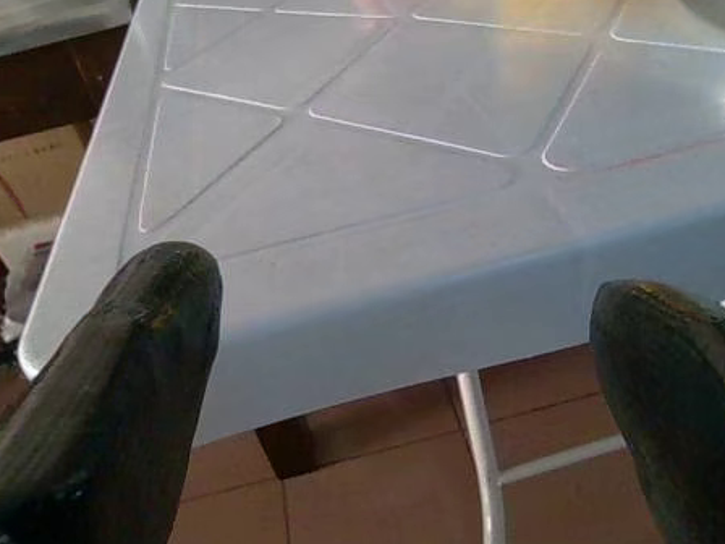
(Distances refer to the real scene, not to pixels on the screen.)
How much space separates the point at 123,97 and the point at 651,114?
26.4 centimetres

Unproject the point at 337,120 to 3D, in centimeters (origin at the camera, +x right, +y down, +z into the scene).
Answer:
(-1.1, -6.6, 28.3)

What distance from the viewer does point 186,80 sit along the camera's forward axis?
354mm

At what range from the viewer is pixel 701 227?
0.194 m

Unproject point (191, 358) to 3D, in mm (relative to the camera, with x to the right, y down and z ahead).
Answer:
(-23, 12, 90)

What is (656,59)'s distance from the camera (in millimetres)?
273

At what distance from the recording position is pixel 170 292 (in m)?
0.086

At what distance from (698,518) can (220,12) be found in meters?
0.447

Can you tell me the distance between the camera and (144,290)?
0.278 ft

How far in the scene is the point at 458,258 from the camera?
7.78 inches

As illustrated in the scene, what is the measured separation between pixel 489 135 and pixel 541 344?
0.086 metres

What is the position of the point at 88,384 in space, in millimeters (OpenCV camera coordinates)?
(-28, 11, 67)

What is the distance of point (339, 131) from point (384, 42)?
96mm

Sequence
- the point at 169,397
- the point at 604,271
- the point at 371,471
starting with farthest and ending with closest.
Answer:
1. the point at 371,471
2. the point at 604,271
3. the point at 169,397

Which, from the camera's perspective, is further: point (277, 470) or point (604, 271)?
point (277, 470)

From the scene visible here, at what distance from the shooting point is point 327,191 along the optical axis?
0.239m

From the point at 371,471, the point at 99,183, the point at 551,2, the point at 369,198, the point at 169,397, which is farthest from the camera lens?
the point at 371,471

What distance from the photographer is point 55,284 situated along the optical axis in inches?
8.86

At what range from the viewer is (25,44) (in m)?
0.540

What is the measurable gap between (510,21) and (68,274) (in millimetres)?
244

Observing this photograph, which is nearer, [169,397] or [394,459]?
[169,397]

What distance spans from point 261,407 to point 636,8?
0.262m

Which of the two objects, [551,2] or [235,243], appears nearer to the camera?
[235,243]
